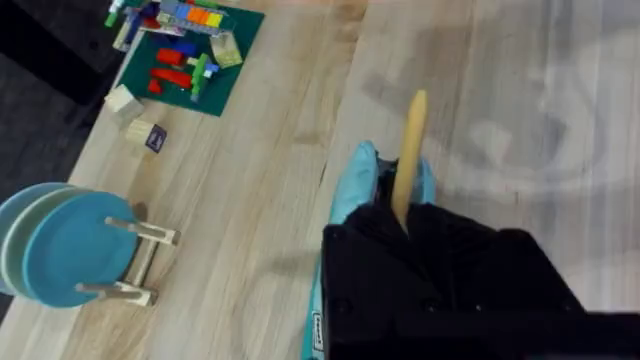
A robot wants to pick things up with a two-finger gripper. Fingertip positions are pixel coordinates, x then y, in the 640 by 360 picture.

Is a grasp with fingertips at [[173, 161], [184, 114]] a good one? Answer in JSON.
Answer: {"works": false, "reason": "misses"}

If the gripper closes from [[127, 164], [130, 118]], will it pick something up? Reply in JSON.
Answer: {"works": false, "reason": "slips"}

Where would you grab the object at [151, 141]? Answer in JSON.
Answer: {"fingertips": [[138, 162], [159, 115]]}

